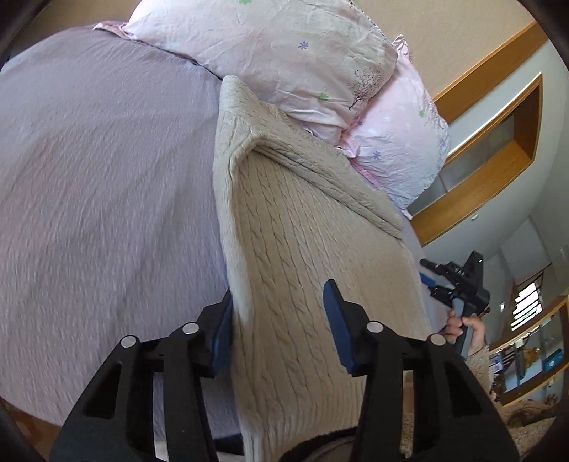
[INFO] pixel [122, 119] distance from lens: 0.12 meters
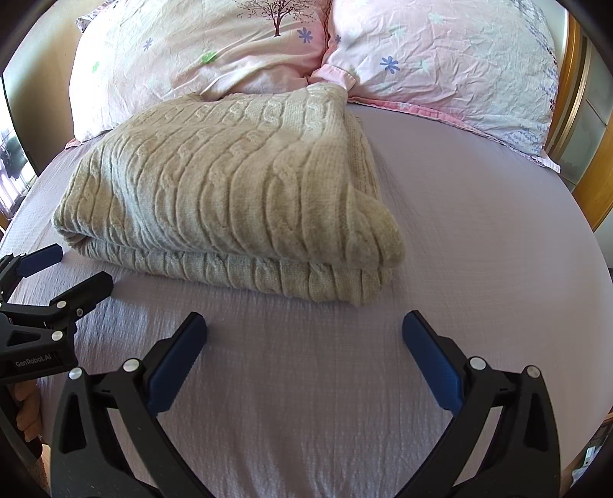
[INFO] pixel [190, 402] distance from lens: 0.09 meters
